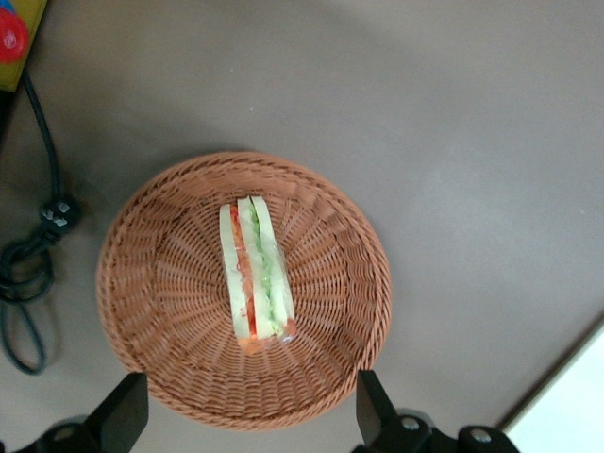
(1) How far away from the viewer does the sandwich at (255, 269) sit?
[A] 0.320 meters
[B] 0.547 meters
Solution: A
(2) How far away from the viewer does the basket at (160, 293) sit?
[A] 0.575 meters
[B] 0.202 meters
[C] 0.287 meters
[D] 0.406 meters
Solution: D
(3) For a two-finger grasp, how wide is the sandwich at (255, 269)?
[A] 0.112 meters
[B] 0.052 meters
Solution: B
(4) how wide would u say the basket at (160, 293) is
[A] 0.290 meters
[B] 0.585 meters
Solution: A
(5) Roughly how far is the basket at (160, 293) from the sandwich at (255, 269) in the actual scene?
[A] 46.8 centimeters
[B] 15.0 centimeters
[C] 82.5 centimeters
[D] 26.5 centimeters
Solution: B
